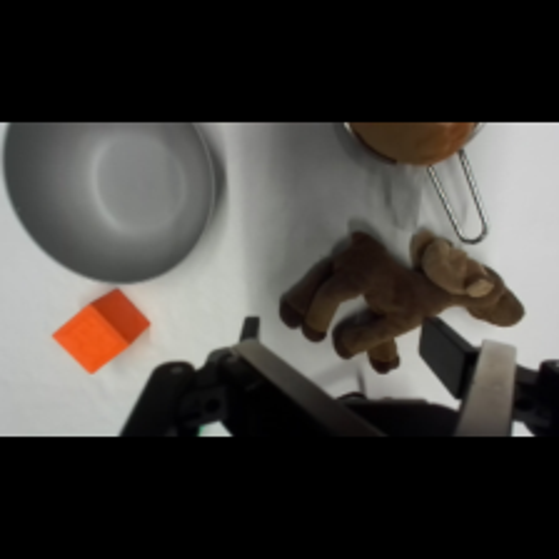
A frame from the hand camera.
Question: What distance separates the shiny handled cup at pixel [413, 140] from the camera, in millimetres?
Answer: About 219 millimeters.

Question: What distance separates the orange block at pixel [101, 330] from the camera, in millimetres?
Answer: About 292 millimeters.

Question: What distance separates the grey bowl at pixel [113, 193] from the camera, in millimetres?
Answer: About 304 millimeters.

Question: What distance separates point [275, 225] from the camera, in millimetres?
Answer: About 313 millimeters.

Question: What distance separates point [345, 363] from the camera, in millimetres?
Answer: About 353 millimeters.

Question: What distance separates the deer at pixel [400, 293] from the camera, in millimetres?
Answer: About 284 millimeters.

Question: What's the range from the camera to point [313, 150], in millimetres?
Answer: About 295 millimeters.

